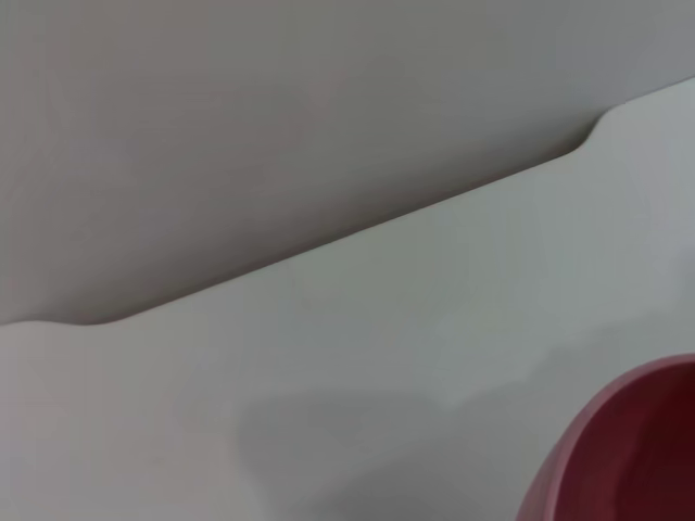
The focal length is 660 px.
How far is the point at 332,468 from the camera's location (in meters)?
0.31

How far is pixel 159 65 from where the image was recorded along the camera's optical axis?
284mm

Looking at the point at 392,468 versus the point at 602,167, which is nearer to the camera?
the point at 392,468

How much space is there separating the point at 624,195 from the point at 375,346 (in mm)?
190

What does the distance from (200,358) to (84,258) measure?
0.265 feet

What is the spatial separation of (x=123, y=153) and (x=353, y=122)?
123 millimetres

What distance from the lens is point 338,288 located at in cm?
37.7

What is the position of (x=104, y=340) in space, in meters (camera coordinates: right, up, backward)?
(-0.127, -0.042, -0.359)

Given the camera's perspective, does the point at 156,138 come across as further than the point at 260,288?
No

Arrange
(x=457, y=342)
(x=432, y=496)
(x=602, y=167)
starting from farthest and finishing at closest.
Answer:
(x=602, y=167)
(x=457, y=342)
(x=432, y=496)

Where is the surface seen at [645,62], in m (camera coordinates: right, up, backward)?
(0.202, 0.133, -0.441)

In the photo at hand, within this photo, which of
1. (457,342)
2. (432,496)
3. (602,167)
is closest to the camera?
(432,496)

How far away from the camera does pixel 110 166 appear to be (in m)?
0.31

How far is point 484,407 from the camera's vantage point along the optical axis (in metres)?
0.33

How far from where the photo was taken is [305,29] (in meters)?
0.30

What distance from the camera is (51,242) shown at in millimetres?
333

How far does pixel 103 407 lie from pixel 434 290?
0.19 meters

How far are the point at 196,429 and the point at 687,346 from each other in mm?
255

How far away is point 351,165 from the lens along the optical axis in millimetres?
389

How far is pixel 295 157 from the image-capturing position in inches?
14.32

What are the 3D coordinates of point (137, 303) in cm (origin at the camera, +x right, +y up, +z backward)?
(-12.1, -2.4, -39.7)

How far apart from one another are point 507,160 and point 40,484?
1.116ft
